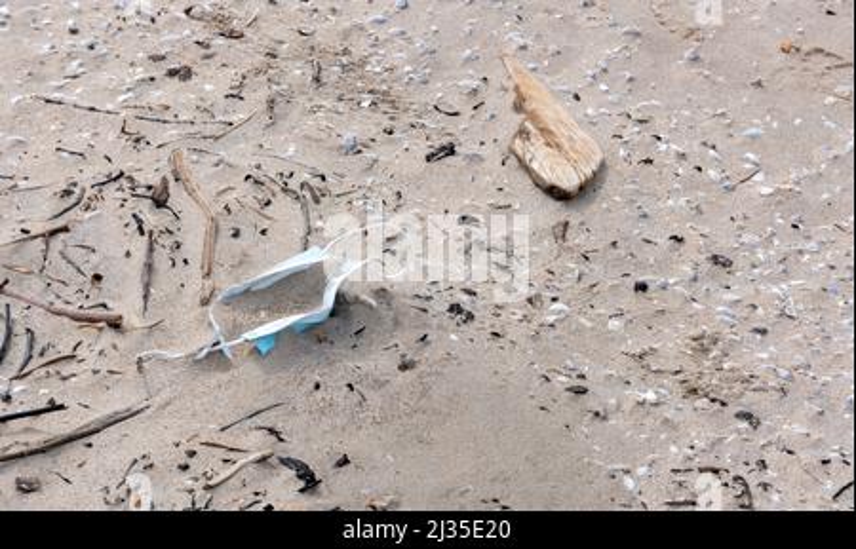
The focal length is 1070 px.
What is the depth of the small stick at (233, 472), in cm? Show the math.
Opposite edges: (202, 487), (269, 450)
Physical span ≈ 17.6 cm
Span in the image = √((269 - 202)² + (487 - 450)²) = 77 px
Distance = focal length × physical span / span in the image = 1070 × 17.6 / 77 = 244.6 cm
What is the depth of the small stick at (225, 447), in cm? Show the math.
Opposite edges: (200, 441), (248, 452)
Physical span ≈ 11.6 cm
Span in the image = √((248 - 200)² + (452 - 441)²) = 49 px
Distance = focal length × physical span / span in the image = 1070 × 11.6 / 49 = 253.3 cm
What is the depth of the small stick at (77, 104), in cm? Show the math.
Opposite edges: (32, 96), (121, 113)
Physical span ≈ 30.0 cm
Span in the image = √((121 - 32)² + (113 - 96)²) = 91 px
Distance = focal length × physical span / span in the image = 1070 × 30.0 / 91 = 352.7 cm
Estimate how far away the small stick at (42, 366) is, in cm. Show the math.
Opposite edges: (10, 378), (75, 353)
Physical span ≈ 17.9 cm
Span in the image = √((75 - 10)² + (378 - 353)²) = 70 px
Distance = focal length × physical span / span in the image = 1070 × 17.9 / 70 = 273.6 cm
